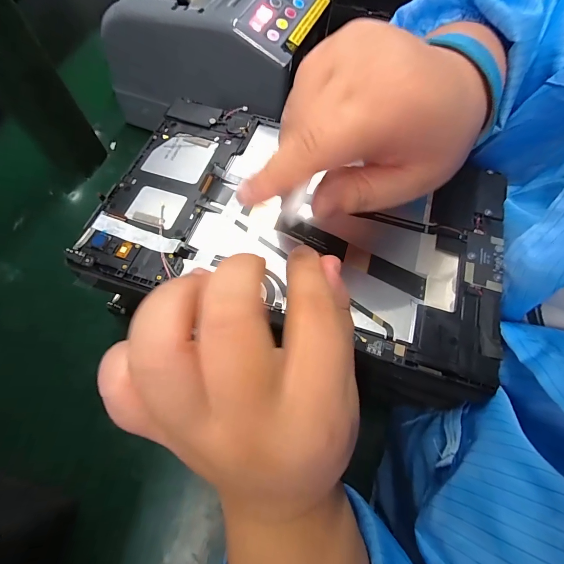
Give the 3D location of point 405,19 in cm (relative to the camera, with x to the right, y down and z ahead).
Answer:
(8.1, -17.2, 21.1)

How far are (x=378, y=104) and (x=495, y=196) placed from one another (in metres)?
0.135

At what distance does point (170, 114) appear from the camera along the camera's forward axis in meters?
0.232

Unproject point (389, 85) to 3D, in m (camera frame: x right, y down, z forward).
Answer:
(0.038, -0.070, 0.115)

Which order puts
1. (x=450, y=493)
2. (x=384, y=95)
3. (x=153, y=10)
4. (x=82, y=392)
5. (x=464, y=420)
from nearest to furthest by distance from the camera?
(x=384, y=95), (x=450, y=493), (x=464, y=420), (x=153, y=10), (x=82, y=392)

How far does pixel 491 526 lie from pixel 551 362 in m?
0.072

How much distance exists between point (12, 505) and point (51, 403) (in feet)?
0.387

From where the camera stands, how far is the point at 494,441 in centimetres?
13.3

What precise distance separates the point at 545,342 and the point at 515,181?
0.436ft

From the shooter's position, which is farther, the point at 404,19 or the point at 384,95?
the point at 404,19

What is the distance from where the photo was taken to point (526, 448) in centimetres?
12.1

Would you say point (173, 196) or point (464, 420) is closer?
point (464, 420)

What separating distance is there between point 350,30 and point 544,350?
0.170 metres

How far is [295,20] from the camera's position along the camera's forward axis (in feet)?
0.836

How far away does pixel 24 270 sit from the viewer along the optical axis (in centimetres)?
30.3

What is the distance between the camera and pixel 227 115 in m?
0.232

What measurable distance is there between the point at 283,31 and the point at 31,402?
372 millimetres

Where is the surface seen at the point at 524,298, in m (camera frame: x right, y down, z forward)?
(0.130, 0.009, 0.172)

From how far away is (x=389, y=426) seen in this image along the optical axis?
0.288 meters

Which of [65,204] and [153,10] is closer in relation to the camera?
[153,10]

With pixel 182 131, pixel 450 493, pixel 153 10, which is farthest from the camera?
pixel 153 10

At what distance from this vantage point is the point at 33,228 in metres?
0.323

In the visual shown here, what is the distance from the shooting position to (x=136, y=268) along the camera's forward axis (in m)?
0.181
